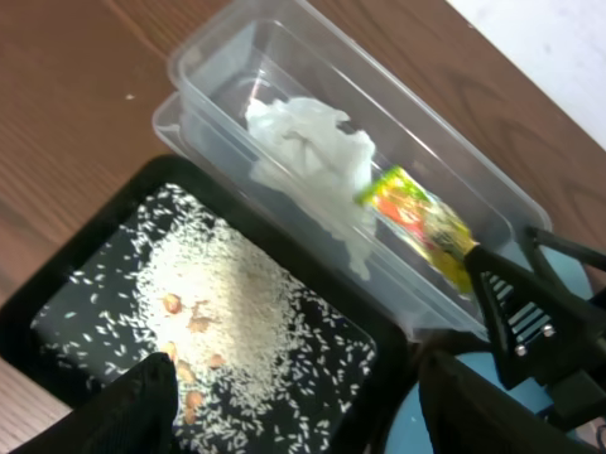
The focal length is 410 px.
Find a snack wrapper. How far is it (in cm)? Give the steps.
Position in the image: (424, 221)
Edges: (412, 246), (447, 206)
Apparent span = √((447 − 412)² + (246 − 206)²) = 53 px
Real span ≈ 5.5 cm
Distance = focal length × real span ÷ apparent span = 410 × 5.5 ÷ 53 = 42.5 cm
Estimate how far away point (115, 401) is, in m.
0.068
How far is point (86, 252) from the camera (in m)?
0.314
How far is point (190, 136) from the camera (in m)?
0.357
